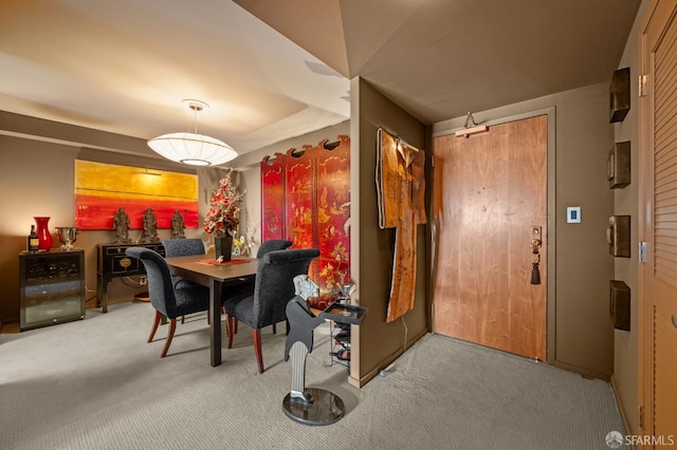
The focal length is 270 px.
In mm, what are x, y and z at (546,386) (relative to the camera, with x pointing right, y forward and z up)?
(1494, 1945, -1160)

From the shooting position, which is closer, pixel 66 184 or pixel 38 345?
pixel 38 345

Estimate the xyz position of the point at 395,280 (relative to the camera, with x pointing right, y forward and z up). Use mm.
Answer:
(464, 2219, -455)

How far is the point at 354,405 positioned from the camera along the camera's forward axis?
1.75 metres

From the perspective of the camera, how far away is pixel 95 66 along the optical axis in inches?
85.3

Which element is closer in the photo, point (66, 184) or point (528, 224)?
point (528, 224)

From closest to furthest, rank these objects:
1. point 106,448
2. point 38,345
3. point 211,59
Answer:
point 106,448
point 211,59
point 38,345

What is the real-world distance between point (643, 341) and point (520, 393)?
2.93 ft

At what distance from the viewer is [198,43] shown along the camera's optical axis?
187 centimetres

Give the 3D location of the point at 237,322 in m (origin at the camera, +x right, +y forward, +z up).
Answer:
(-1.09, 2.92, -1.06)

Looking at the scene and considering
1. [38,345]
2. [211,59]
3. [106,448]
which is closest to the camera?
[106,448]

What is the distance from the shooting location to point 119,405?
173 cm

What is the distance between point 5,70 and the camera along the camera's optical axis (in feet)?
7.34

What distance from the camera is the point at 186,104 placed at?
9.39 feet

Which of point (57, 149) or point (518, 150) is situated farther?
point (57, 149)

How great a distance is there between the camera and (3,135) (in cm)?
322

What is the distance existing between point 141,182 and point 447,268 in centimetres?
460

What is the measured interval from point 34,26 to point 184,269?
6.32 ft

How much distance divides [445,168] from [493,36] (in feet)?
4.26

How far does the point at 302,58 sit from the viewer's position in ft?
6.35

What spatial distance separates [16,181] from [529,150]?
565 centimetres

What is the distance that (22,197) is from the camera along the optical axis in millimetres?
3342

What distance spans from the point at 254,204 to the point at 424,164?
3.15 metres
